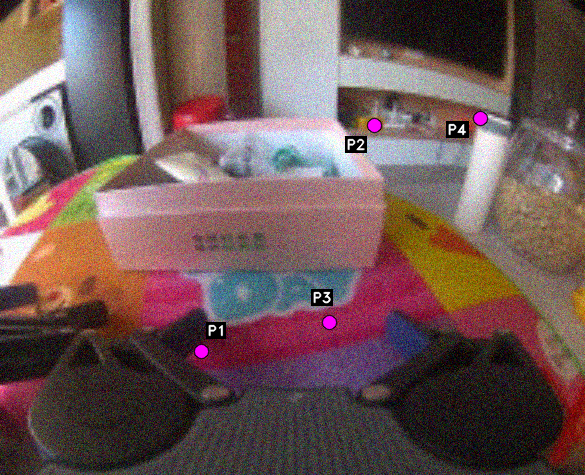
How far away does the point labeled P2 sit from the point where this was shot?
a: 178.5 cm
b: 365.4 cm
a: 178.5 cm

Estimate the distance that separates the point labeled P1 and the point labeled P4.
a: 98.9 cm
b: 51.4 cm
b: 51.4 cm

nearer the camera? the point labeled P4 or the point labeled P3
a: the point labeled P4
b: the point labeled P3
b: the point labeled P3

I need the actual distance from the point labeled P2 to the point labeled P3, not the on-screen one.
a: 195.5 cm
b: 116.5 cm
a: 195.5 cm

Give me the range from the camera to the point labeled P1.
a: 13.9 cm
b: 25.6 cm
a: 13.9 cm

